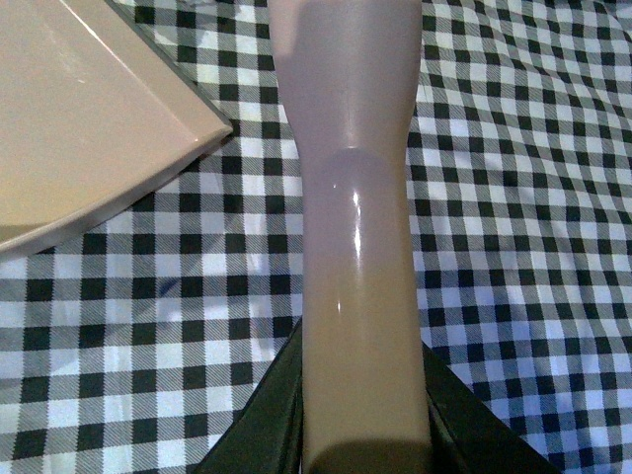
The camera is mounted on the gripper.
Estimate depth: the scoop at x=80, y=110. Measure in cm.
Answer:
Approx. 18.2 centimeters
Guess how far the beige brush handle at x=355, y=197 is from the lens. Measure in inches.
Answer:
Approx. 3.2 inches
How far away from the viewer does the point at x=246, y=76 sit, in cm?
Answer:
Approx. 21.0 centimeters
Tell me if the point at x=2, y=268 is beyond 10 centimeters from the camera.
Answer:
Yep
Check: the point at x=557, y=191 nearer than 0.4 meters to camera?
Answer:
Yep
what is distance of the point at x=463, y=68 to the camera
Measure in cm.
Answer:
Approx. 25.0 centimeters
